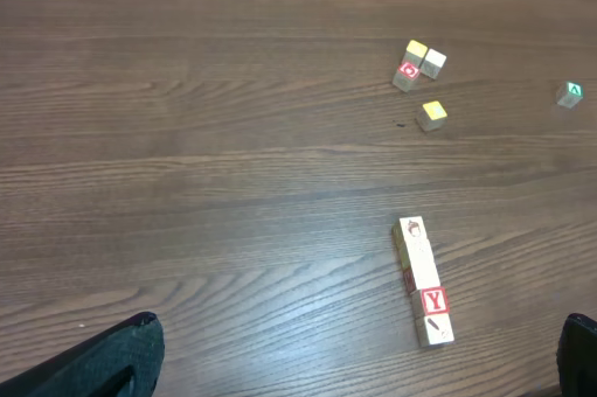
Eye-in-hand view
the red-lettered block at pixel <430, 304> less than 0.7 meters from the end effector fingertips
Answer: yes
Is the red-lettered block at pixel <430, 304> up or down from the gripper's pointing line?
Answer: down
